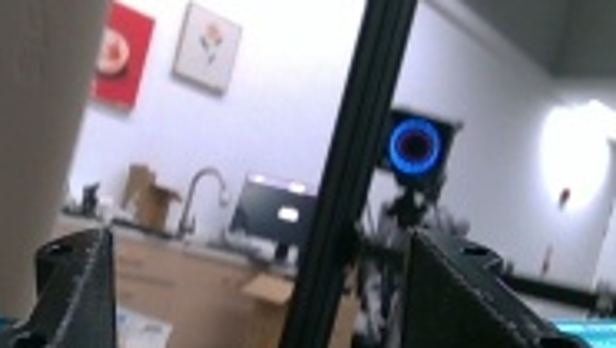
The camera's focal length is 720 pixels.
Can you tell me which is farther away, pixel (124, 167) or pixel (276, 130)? Pixel (276, 130), it's more distant.
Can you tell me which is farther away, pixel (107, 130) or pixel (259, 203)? Pixel (259, 203), it's more distant.
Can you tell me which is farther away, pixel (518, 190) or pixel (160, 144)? Pixel (518, 190), it's more distant.
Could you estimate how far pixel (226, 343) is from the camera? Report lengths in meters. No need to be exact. Maybe 3.5 m.
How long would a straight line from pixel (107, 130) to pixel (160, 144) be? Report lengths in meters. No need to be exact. Straight line: 0.3 m.
